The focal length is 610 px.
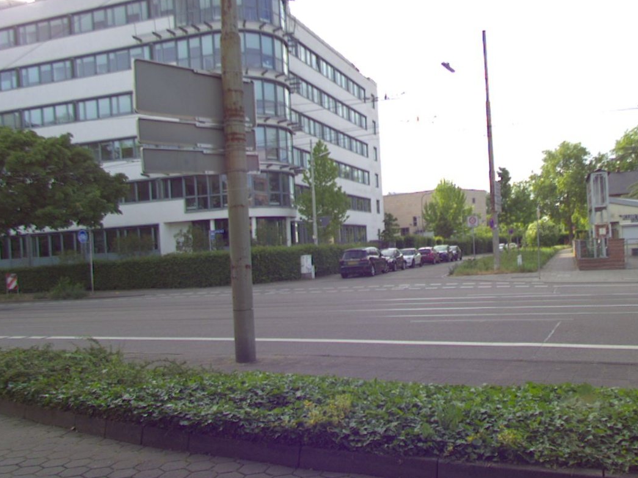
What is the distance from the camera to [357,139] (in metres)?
67.4

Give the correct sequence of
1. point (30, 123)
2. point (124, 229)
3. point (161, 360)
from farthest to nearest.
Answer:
point (30, 123) > point (124, 229) > point (161, 360)

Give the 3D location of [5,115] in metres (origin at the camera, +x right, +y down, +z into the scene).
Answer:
(-23.96, -9.23, 49.15)

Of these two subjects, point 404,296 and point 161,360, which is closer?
point 161,360

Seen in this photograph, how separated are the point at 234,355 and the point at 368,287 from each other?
682 inches

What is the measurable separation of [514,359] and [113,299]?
83.4 feet

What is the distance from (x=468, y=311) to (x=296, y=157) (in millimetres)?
39238

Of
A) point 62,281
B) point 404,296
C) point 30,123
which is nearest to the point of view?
point 404,296

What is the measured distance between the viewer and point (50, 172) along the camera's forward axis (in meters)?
31.5

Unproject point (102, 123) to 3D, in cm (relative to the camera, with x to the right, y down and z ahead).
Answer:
(-1552, -811, 4561)

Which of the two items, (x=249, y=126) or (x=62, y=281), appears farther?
(x=62, y=281)

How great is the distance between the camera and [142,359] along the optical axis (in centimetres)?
1088

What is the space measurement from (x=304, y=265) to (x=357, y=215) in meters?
32.4

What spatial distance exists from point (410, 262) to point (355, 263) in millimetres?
11045

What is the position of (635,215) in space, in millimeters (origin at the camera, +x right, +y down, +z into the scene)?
(22022, -1614, 40895)

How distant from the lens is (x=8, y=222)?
33.1 m

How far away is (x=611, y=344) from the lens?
9.60 meters

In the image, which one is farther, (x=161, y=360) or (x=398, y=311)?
(x=398, y=311)

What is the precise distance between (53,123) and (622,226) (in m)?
42.1

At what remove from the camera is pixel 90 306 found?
2621 cm

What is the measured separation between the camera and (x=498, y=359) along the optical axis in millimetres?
9073

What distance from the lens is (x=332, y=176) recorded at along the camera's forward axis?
140ft

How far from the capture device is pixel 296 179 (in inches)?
2036
